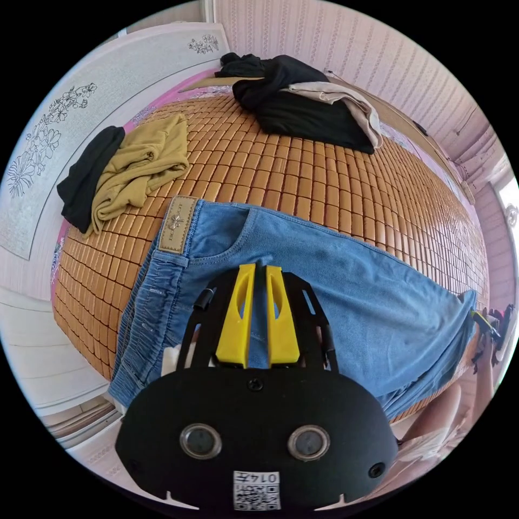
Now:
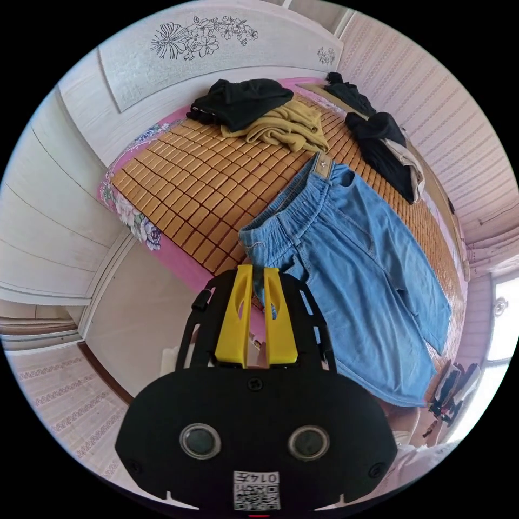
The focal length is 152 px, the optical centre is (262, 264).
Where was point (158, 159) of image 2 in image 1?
[64, 291]
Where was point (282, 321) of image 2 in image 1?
moved
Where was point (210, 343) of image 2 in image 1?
on the gripper
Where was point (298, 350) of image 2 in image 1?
on the gripper
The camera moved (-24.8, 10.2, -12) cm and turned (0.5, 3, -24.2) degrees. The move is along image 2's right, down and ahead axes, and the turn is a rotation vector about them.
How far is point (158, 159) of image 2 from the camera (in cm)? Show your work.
Match in image 1: (64, 291)
Lens distortion: too large to triangulate
Depth ≈ 25.7 cm
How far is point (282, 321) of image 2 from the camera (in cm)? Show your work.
Match in image 1: it moved, so can't triangulate
Depth ≈ 7.6 cm
